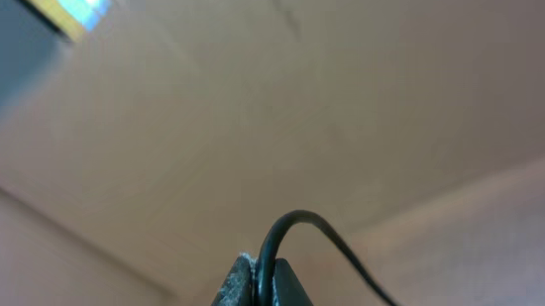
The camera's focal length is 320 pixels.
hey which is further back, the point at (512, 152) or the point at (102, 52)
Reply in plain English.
As for the point at (512, 152) and the point at (102, 52), the farther away is the point at (512, 152).
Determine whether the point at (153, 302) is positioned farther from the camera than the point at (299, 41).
Yes.
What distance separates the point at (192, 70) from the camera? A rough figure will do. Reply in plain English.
In camera coordinates, the point at (192, 70) has a depth of 59 cm.
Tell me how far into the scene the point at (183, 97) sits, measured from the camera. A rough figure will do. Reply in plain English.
In camera coordinates, the point at (183, 97) has a depth of 62 cm.
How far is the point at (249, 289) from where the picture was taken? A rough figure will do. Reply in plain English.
Measured from the camera, the point at (249, 289) is 7 cm away.
